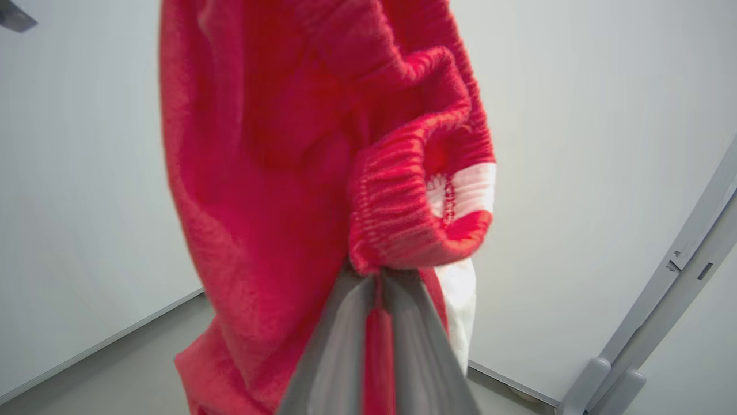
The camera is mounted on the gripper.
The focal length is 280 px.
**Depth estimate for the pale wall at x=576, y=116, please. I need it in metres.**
Approximately 0.494 m.

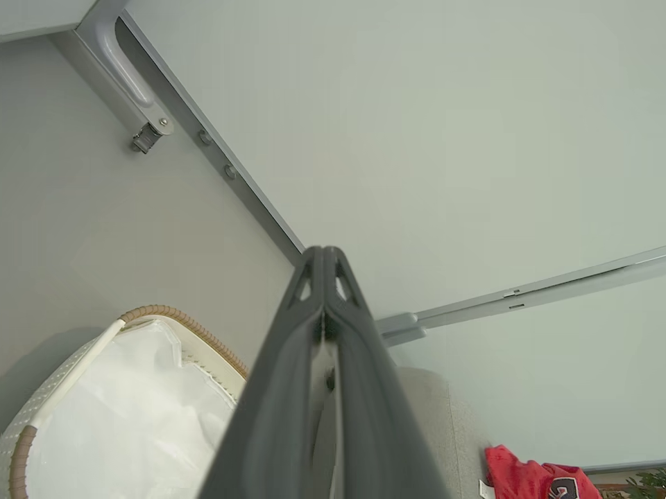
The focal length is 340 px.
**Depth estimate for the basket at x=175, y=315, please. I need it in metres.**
Approximately 0.416 m.

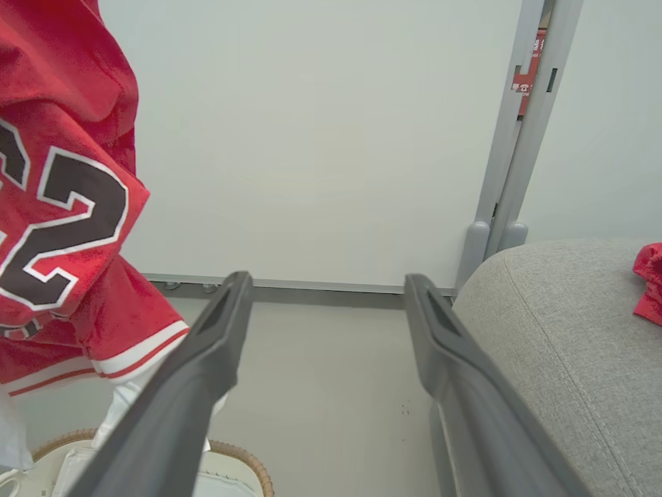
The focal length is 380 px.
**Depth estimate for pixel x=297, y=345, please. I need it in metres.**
Approximately 0.792 m.

